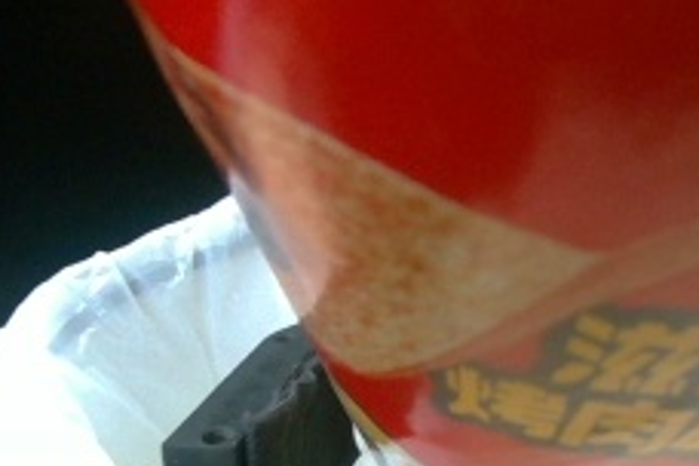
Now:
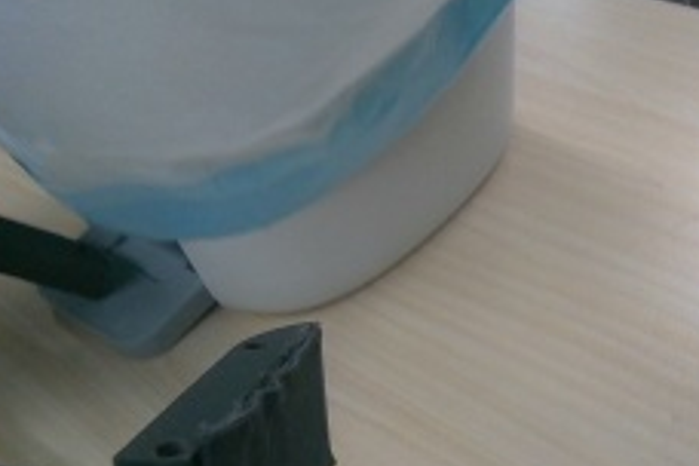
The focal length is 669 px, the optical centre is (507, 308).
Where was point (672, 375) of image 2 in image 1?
out of view
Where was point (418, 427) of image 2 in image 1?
out of view
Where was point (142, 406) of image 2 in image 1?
out of view
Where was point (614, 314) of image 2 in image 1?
out of view
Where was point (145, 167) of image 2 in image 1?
out of view
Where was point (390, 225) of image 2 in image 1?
out of view
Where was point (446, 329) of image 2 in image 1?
out of view
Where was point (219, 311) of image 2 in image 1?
out of view
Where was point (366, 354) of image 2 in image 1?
out of view
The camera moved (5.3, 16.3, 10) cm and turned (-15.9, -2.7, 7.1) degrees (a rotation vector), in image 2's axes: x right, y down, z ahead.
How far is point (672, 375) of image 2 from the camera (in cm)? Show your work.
Same point in image 1: out of view, so can't triangulate
Depth: about 23.2 cm
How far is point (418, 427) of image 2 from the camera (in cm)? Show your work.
Same point in image 1: out of view, so can't triangulate
Depth: about 22.2 cm
